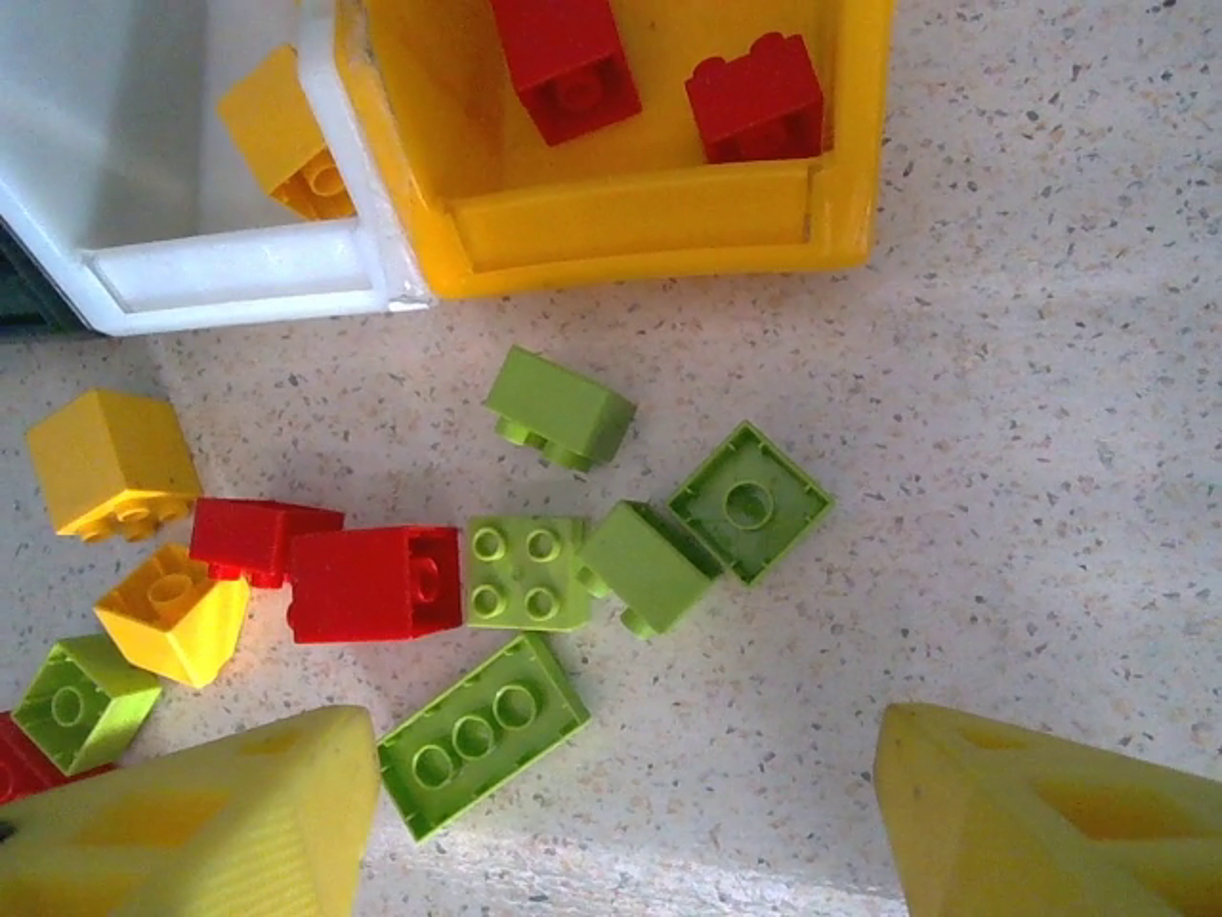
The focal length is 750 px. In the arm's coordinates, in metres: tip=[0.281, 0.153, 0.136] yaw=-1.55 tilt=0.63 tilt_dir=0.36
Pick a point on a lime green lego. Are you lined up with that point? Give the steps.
Lime green lego: at (516, 707)
Where the gripper would land, going straight down: (730, 641)
Offset right in the picture ≈ -0.061 m
Offset up in the picture ≈ -0.019 m
Picture right, in the arm's axes = (cos(yaw), sin(yaw)) = (cos(-1.55), sin(-1.55)) = (0.021, -1.000)
Picture up, in the arm's axes = (-sin(yaw), cos(yaw)) = (1.000, 0.021)
Move = offset right × picture right + offset up × picture up = -0.061 × (0.021, -1.000) + (-0.019) × (1.000, 0.021) = (-0.020, 0.061) m
New position = tip + move = (0.281, 0.153) + (-0.020, 0.061) = (0.261, 0.214) m
Length of the move = √((-0.020)² + 0.061²) = 0.064 m
Lined up (within 0.02 m)? 0.064 ≥ 0.02, so no
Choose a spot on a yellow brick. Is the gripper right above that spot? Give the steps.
Yellow brick: at (111, 457)
Where the gripper would land, going straight down: (730, 641)
Offset right in the picture ≈ -0.190 m
Offset up in the picture ≈ 0.057 m
Picture right, in the arm's axes = (cos(yaw), sin(yaw)) = (cos(-1.55), sin(-1.55)) = (0.021, -1.000)
Picture up, in the arm's axes = (-sin(yaw), cos(yaw)) = (1.000, 0.021)
Move = offset right × picture right + offset up × picture up = -0.190 × (0.021, -1.000) + 0.057 × (1.000, 0.021) = (0.053, 0.191) m
New position = tip + move = (0.281, 0.153) + (0.053, 0.191) = (0.334, 0.344) m
Length of the move = √(0.053² + 0.191²) = 0.198 m
Lined up (within 0.02 m)? 0.198 ≥ 0.02, so no
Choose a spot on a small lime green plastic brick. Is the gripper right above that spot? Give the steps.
Small lime green plastic brick: at (86, 702)
Where the gripper would land, going straight down: (730, 641)
Offset right in the picture ≈ -0.208 m
Offset up in the picture ≈ -0.021 m
Picture right, in the arm's axes = (cos(yaw), sin(yaw)) = (cos(-1.55), sin(-1.55)) = (0.021, -1.000)
Picture up, in the arm's axes = (-sin(yaw), cos(yaw)) = (1.000, 0.021)
Move = offset right × picture right + offset up × picture up = -0.208 × (0.021, -1.000) + (-0.021) × (1.000, 0.021) = (-0.025, 0.208) m
New position = tip + move = (0.281, 0.153) + (-0.025, 0.208) = (0.256, 0.361) m
Length of the move = √((-0.025)² + 0.208²) = 0.209 m
Lined up (within 0.02 m)? 0.209 ≥ 0.02, so no
